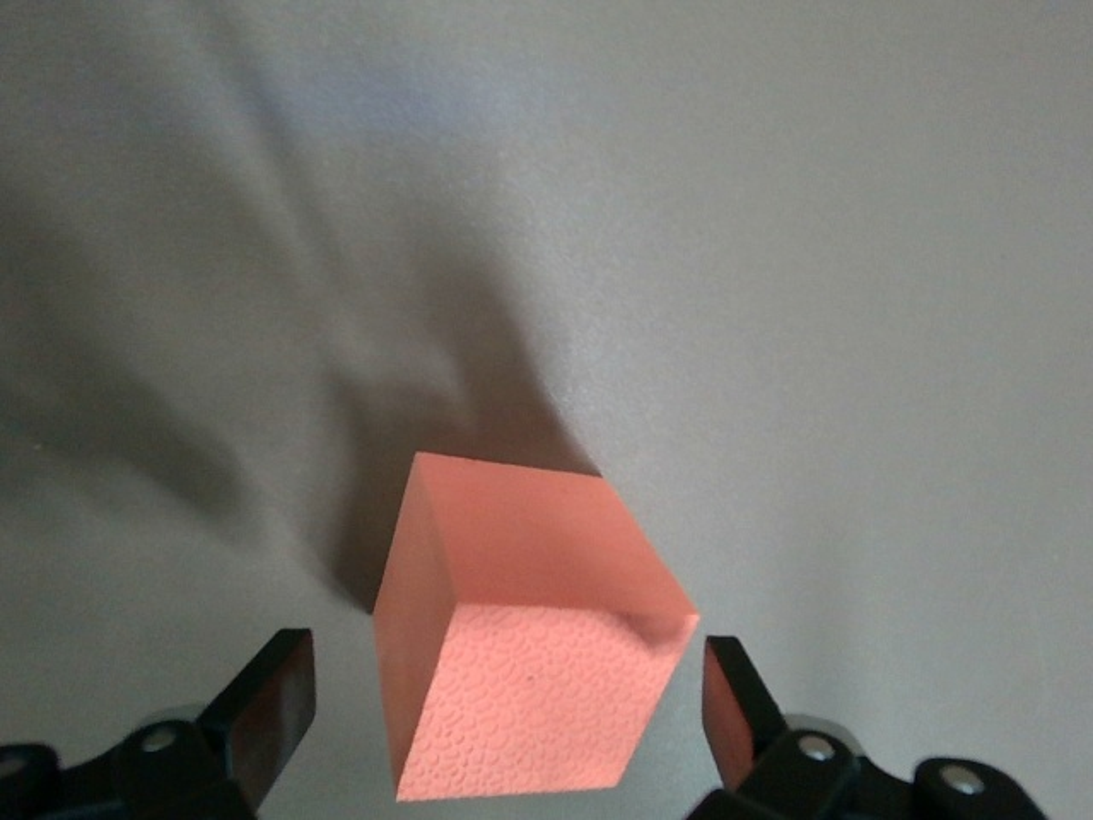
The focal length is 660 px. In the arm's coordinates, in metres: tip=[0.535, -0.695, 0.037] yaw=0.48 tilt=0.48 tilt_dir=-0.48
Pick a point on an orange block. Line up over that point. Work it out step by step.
Orange block: at (531, 656)
Going straight down, the gripper lands at: (510, 667)
Error right in the picture ≈ 0.001 m
Error up in the picture ≈ 0.020 m
Picture right, in the arm's axes = (cos(yaw), sin(yaw)) = (cos(0.48), sin(0.48)) = (0.887, 0.462)
Picture up, in the arm's axes = (-sin(yaw), cos(yaw)) = (-0.462, 0.887)
Move = error right · picture right + error up · picture up = 0.001 · (0.887, 0.462) + 0.020 · (-0.462, 0.887) = (-0.008, 0.018) m
New position = tip + move = (0.535, -0.695) + (-0.008, 0.018) = (0.527, -0.677) m
Length of the move = √((-0.008)² + 0.018²) = 0.01970 m
Lined up before moving (within 0.02 m)? 0.01970 < 0.02, so yes
